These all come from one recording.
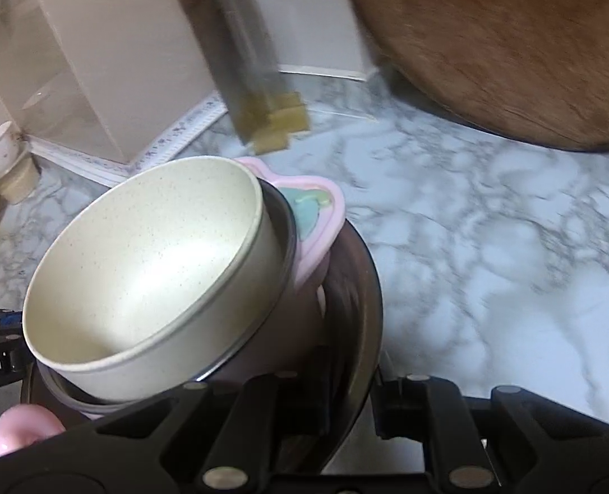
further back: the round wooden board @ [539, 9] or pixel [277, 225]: The round wooden board @ [539, 9]
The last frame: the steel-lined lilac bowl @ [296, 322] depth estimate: 5.0 in
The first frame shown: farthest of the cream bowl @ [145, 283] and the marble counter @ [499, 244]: The marble counter
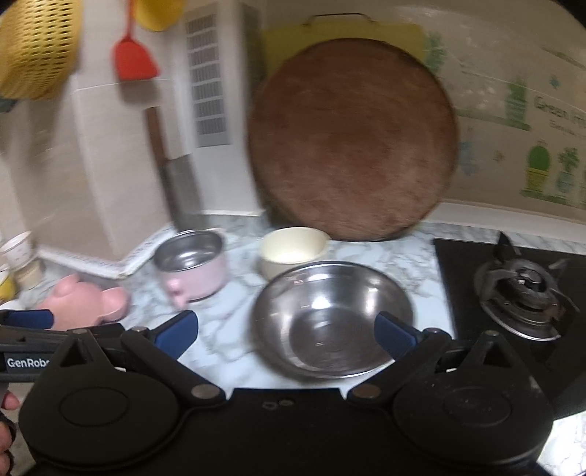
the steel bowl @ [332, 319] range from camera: 14.1 in
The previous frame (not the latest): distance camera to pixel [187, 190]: 6.8 in
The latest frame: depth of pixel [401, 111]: 14.7 in
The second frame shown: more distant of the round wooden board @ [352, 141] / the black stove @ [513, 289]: The round wooden board
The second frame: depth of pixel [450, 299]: 14.0 in
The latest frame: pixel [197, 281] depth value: 14.8 in
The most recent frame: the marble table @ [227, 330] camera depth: 14.0 in
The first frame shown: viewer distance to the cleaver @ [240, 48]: 18.0 in
